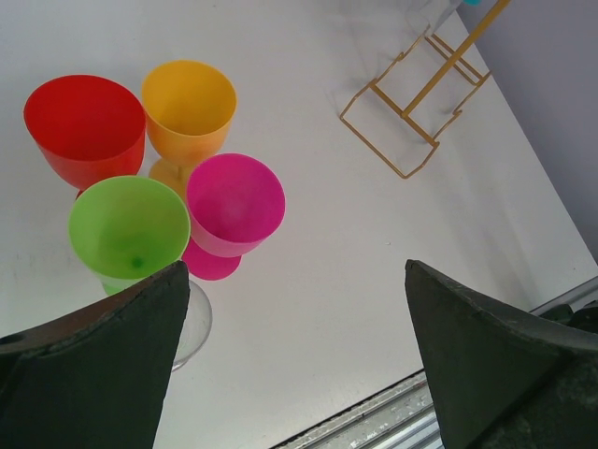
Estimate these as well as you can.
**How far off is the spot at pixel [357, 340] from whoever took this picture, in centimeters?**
Its depth is about 48 centimeters.

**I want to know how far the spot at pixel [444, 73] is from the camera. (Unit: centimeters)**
Somewhere near 50 centimeters.

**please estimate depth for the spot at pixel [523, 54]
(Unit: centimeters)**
I'd say 79 centimeters.

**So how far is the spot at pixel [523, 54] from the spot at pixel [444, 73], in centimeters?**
roughly 44 centimeters

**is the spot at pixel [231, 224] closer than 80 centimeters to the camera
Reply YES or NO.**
YES

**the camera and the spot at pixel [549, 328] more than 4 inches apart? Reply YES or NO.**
NO

